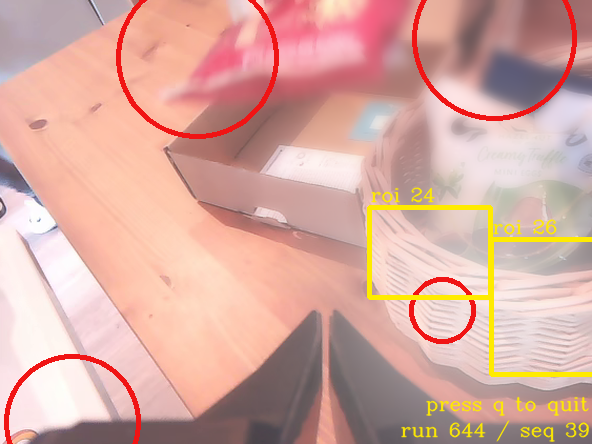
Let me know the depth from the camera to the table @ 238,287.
0.390 m

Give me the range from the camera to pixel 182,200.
0.481 m

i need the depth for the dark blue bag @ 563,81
0.255 m

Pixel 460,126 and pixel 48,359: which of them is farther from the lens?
Pixel 48,359

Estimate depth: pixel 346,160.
0.454 m

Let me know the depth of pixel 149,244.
0.450 m

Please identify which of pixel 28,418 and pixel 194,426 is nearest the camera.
Pixel 194,426

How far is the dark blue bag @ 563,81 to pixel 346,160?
0.222 m

